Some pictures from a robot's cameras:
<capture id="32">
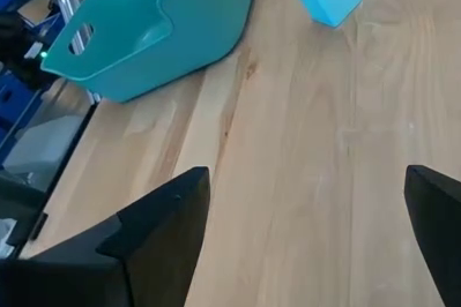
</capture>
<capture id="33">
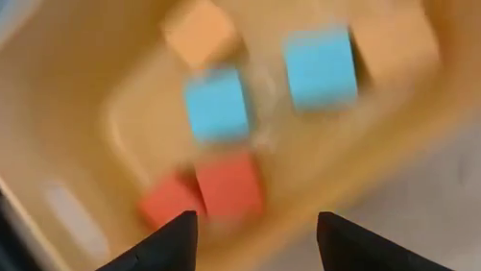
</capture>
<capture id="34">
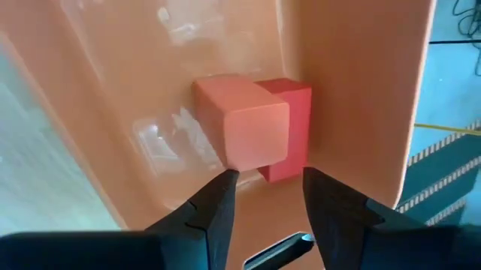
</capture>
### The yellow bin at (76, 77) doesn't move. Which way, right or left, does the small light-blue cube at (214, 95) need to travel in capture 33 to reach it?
left

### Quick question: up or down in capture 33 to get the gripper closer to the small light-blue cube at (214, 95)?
up

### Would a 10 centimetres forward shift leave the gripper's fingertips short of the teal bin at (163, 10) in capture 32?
yes

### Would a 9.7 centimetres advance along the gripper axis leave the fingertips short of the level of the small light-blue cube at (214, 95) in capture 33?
no

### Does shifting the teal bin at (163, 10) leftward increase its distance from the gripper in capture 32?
yes

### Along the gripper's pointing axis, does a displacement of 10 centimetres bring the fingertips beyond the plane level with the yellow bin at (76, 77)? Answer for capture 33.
yes

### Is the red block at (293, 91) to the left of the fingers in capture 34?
no

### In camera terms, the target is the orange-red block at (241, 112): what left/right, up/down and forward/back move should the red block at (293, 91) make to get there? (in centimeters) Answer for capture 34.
2.9 centimetres left, 1.6 centimetres down, 4.0 centimetres back

